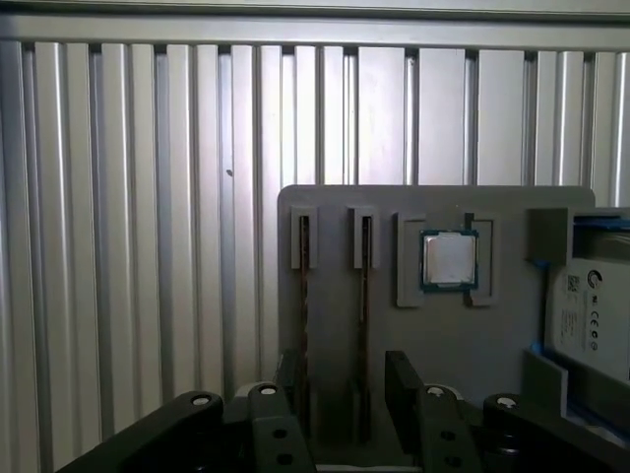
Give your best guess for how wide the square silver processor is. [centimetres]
3.3 cm
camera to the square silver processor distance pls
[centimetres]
23.9 cm
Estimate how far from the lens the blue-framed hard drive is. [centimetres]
21.2 cm
